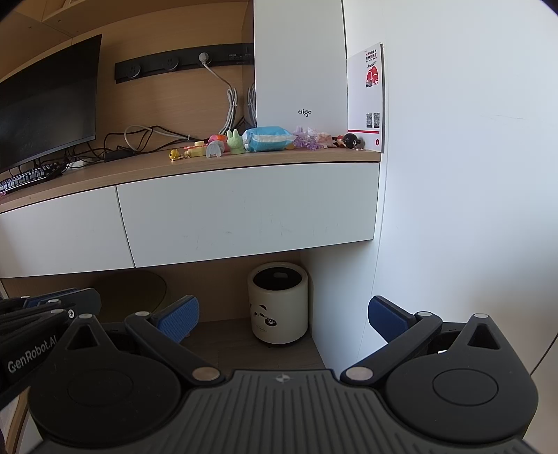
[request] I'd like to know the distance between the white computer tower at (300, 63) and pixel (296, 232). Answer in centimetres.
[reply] 40.7 centimeters
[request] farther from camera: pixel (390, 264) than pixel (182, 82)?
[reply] no
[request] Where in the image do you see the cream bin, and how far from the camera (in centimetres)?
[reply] (279, 302), 83.2 centimeters
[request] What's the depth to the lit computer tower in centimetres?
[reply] not in the image
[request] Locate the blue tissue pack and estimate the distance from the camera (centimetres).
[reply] (269, 139), 42.9 centimeters
